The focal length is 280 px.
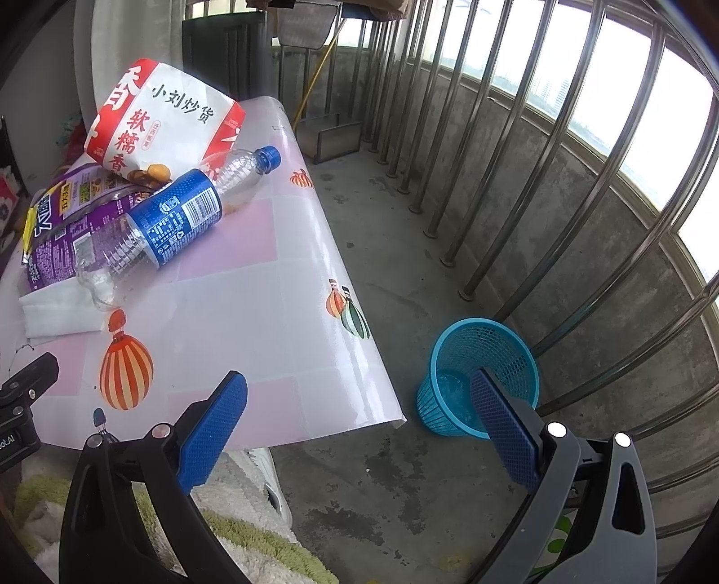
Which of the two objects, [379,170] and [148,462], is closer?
[148,462]

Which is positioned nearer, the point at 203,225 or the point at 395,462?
the point at 203,225

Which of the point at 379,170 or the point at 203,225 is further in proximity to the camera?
the point at 379,170

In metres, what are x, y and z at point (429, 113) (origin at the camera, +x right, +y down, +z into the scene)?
(0.283, -0.708, 0.879)

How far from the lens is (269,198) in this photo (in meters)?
0.28

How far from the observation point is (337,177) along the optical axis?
3.914 ft

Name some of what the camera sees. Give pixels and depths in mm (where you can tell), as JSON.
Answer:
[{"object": "blue mesh wastebasket", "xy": [455, 385]}, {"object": "bottle", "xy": [175, 220], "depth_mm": 184}]

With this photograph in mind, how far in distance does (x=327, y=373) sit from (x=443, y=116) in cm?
94.3

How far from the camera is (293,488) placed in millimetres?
486

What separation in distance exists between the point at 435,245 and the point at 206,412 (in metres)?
1.01

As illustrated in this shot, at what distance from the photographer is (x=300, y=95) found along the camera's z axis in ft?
4.41

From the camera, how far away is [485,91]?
560mm

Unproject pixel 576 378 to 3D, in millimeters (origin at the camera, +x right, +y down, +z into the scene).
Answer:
(580, 219, 536)

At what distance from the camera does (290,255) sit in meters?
0.24

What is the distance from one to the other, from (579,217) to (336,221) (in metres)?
0.80

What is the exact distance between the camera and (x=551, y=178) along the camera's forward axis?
526mm

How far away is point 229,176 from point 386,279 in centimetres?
68.4

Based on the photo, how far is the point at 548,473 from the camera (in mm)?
45
